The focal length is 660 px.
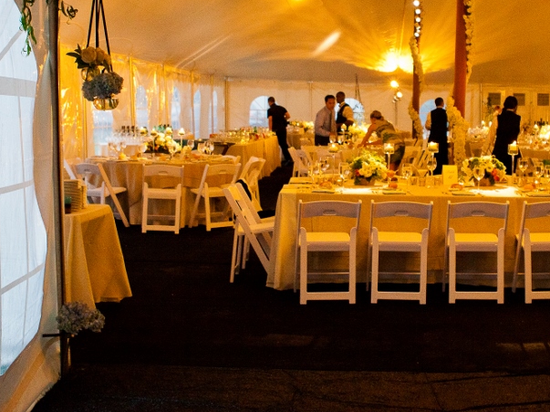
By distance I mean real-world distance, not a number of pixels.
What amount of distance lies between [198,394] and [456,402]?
52.9 inches

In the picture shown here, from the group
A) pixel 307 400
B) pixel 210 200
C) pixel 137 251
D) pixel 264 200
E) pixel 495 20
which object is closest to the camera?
pixel 307 400

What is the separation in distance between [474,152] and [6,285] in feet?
33.1

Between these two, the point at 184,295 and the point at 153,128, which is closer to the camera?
the point at 184,295

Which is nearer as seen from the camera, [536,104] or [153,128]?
[153,128]

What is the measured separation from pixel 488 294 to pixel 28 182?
3.43 metres

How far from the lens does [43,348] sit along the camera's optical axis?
377cm

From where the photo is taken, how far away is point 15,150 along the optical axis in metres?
3.27

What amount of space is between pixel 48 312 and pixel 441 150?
6.11 metres

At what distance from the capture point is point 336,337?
4.48 meters

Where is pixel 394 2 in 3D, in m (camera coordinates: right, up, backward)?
(2.30, 3.93, -12.33)

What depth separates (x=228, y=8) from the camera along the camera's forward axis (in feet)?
39.4

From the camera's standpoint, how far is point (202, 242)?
753 centimetres

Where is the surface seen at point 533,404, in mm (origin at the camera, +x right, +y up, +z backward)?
(1334, -1021, -3417)

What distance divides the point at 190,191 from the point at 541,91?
12580mm

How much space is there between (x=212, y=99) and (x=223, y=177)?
32.3 feet

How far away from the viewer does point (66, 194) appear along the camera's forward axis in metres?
4.91

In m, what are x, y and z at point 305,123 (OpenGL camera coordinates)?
(0.76, 2.06, -16.44)

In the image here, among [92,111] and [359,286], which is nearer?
[359,286]

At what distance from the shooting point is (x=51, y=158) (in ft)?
12.0

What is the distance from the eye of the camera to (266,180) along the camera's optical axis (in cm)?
1350

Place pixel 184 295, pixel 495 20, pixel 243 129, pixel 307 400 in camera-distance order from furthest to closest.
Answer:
pixel 243 129 → pixel 495 20 → pixel 184 295 → pixel 307 400

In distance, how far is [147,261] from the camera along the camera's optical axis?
667 cm
